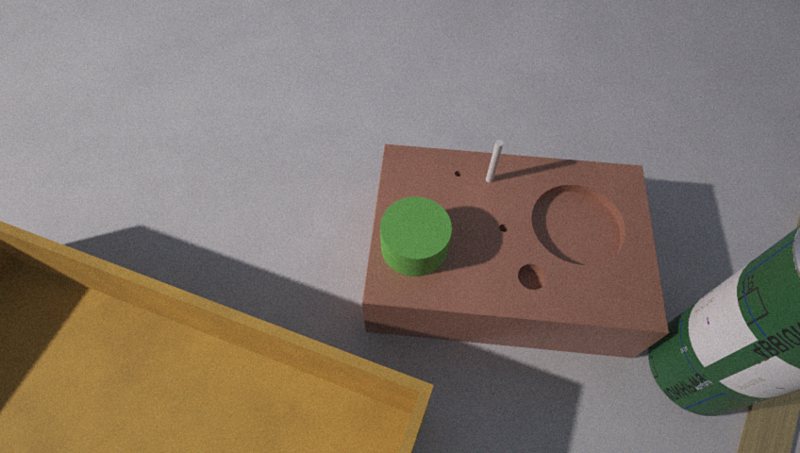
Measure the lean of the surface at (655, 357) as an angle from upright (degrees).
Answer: 0°
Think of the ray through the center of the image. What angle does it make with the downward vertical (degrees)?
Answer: 30°
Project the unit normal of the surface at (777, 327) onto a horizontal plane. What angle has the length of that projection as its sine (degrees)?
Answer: 90°
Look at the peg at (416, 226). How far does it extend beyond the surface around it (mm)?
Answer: 21 millimetres
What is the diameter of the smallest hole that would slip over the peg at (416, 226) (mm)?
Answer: 36 millimetres
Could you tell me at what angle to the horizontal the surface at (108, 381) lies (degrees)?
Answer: 0°
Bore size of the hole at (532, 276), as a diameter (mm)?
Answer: 15 millimetres
